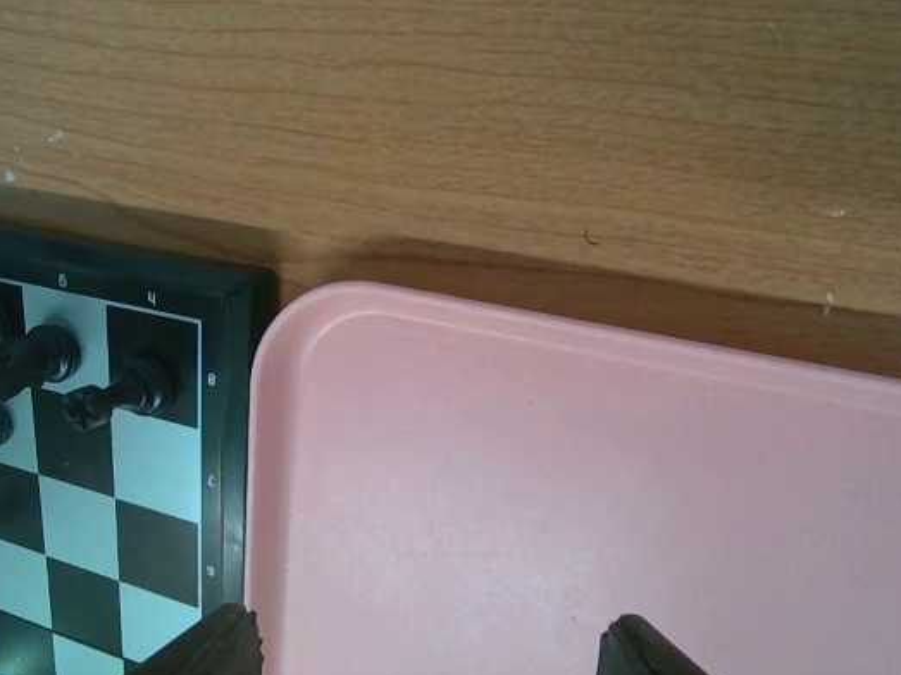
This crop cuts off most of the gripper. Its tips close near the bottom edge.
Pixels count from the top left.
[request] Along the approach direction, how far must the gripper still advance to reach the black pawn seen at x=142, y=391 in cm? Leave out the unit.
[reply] 9.9
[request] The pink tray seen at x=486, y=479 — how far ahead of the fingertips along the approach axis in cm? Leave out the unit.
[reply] 8.8
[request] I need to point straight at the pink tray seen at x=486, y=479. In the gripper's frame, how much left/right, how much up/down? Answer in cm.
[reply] 1.3 to the right, 2.6 down
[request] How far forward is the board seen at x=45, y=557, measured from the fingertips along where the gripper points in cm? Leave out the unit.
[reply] 11.5
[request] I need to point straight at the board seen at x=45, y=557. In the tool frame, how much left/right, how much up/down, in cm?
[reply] 13.7 to the left, 7.7 down
